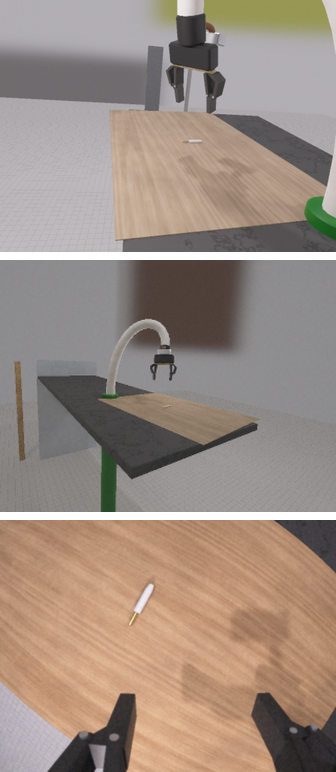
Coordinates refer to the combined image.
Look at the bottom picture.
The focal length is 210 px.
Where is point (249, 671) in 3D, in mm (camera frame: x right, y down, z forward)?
(103, 31, 254)

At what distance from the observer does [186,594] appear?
0.248 m

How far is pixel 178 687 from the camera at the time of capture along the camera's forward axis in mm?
257

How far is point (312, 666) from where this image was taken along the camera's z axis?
0.823ft

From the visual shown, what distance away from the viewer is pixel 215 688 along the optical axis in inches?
10.09

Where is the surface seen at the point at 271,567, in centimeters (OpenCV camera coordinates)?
(13.6, -10.2, 24.2)

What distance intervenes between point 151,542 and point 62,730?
28.7cm

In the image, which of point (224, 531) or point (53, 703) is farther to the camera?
point (53, 703)

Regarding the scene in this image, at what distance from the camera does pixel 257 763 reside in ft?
0.866

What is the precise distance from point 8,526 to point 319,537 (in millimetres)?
496

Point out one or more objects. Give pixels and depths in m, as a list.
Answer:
- plug (141, 602): 0.242 m

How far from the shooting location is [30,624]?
256 mm

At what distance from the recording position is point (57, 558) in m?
0.248

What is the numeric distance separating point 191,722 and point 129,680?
96mm

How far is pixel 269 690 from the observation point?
255mm

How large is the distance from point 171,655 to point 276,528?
228 mm
